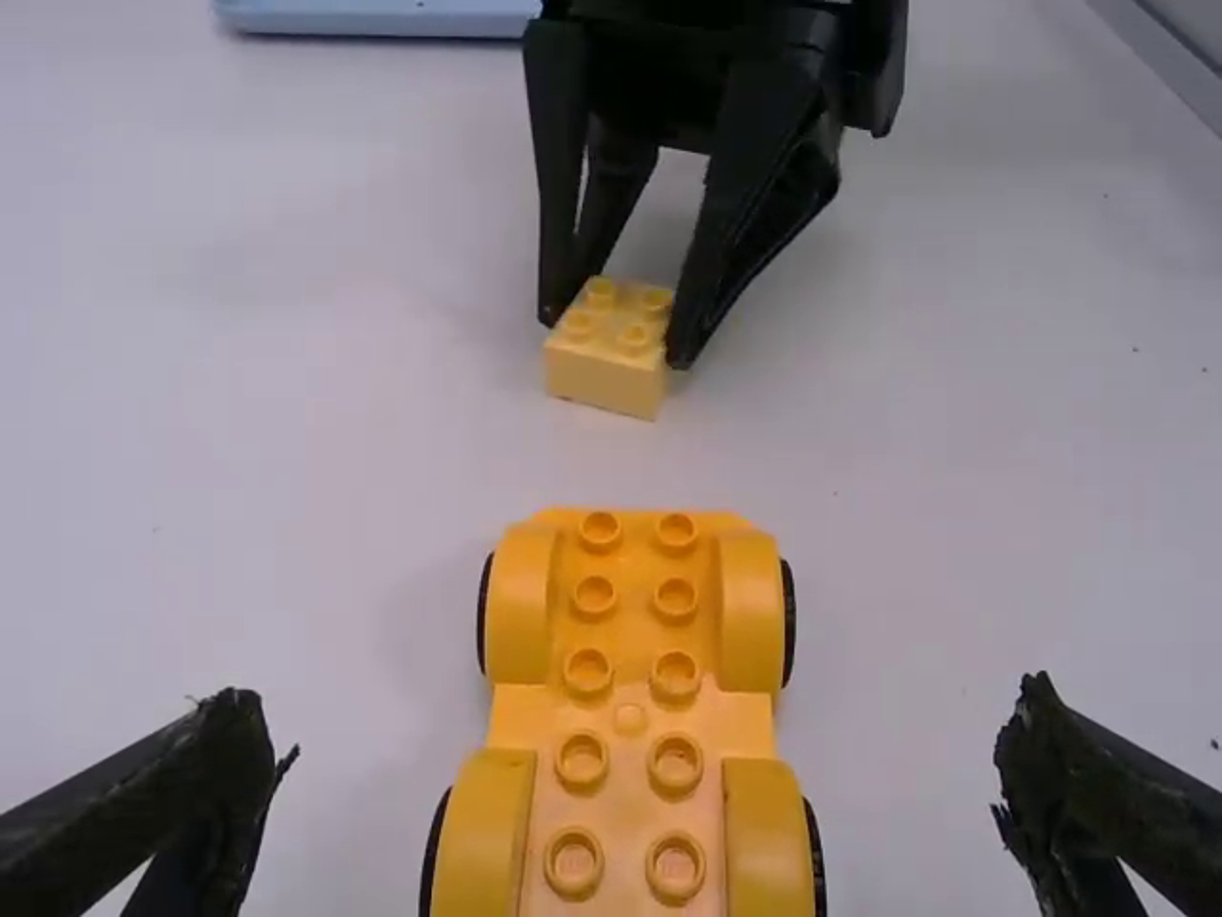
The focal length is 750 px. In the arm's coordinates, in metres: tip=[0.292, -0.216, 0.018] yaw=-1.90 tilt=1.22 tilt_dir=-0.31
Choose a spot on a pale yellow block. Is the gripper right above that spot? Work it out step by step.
Pale yellow block: at (604, 354)
Spot straight below the gripper: (646, 826)
Gap right in the image ≈ -0.008 m
Gap up in the image ≈ 0.120 m
Image right, in the arm's axes = (cos(yaw), sin(yaw)) = (cos(-1.90), sin(-1.90)) = (-0.323, -0.946)
Image up, in the arm's axes = (-sin(yaw), cos(yaw)) = (0.946, -0.323)
Move = gap right * image right + gap up * image up = -0.008 * (-0.323, -0.946) + 0.120 * (0.946, -0.323) = (0.116, -0.031) m
Target = tip + move = (0.292, -0.216) + (0.116, -0.031) = (0.408, -0.247) m
Length of the move = sqrt(0.116^2 + (-0.031)^2) = 0.120 m
Lined up (within 0.02 m)? 0.120 >= 0.02, so no
